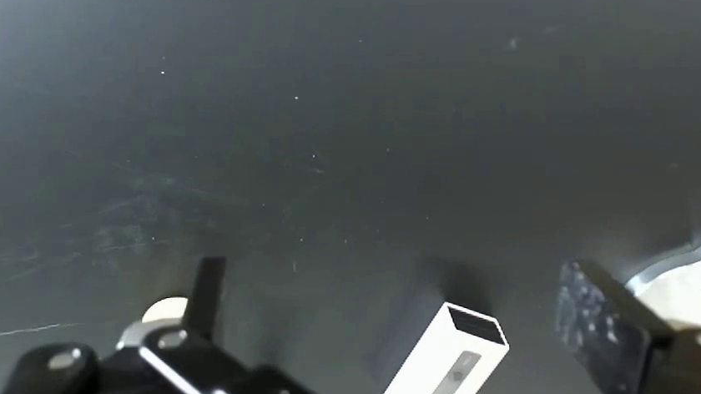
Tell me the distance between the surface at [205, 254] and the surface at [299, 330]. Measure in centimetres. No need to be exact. 14 centimetres
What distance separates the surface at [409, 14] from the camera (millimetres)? 534 millimetres
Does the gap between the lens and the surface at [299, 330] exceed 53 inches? no
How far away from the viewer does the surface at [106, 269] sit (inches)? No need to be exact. 25 inches
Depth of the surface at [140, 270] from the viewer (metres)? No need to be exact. 0.63 metres
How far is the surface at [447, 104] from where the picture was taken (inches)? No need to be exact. 23 inches
